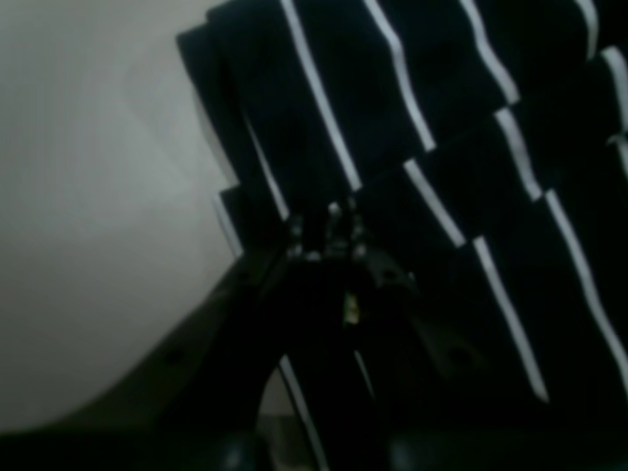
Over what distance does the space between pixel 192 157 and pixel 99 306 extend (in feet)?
0.233

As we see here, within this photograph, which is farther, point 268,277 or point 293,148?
point 293,148

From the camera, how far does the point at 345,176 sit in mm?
124

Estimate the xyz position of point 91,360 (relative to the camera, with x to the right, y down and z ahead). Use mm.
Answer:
(-90, 51, 146)

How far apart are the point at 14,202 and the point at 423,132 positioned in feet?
0.542

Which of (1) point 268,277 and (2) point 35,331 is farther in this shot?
(2) point 35,331

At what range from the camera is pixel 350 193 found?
0.124 meters

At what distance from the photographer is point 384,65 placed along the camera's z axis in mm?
123

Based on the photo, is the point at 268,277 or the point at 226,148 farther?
the point at 226,148

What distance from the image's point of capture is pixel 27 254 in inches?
5.84

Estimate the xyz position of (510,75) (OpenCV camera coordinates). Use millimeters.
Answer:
(67, -54, 119)

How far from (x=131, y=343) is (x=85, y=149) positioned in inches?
3.09

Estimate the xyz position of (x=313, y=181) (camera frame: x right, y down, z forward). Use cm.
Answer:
(0.0, -1.9, 12.5)

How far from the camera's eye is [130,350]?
14.2 cm

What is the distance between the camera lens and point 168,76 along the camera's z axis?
0.133 m

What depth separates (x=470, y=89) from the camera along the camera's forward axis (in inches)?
4.77

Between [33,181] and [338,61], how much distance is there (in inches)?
5.13

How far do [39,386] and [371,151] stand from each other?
0.551 feet

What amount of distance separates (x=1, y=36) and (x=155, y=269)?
0.115 m

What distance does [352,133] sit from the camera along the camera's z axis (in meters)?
0.124

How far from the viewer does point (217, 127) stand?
0.420ft
